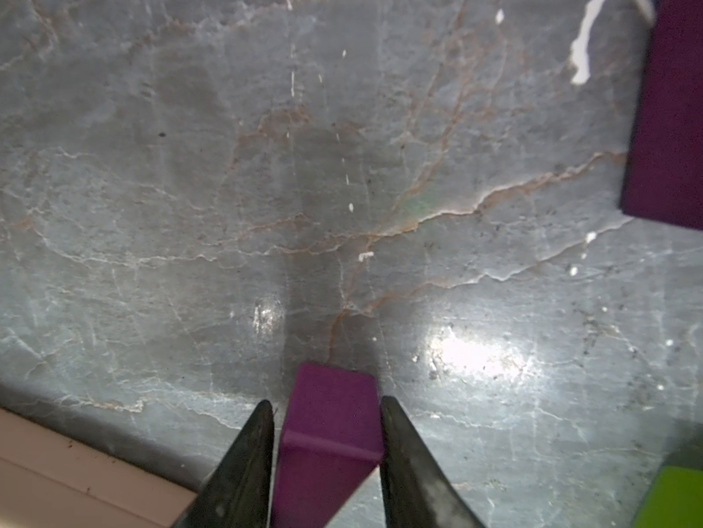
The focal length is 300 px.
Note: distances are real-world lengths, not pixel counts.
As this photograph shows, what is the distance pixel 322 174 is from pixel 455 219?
40mm

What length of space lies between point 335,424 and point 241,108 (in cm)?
8.5

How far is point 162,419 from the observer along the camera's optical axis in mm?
108

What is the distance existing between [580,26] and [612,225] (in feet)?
0.159

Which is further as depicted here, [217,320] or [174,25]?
[217,320]

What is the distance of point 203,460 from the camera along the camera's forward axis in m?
0.113

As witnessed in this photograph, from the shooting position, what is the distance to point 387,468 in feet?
0.262

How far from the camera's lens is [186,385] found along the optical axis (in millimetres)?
103

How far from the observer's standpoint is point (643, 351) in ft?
0.321

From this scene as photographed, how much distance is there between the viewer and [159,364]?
101mm

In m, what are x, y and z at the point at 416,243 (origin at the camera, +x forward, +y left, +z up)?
(0.088, -0.019, 0.006)

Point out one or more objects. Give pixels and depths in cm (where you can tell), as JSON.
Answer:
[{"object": "grey floor", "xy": [134, 183], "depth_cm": 8.3}, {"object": "purple wedge", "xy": [330, 438]}]

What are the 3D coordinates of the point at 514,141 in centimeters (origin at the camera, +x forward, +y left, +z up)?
(8.1, -4.3, 3.0)

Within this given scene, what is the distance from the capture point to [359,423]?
0.082 metres

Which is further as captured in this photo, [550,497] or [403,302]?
[550,497]

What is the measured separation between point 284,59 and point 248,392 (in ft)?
0.328

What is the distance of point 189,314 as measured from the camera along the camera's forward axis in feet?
0.313

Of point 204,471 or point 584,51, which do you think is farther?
point 204,471
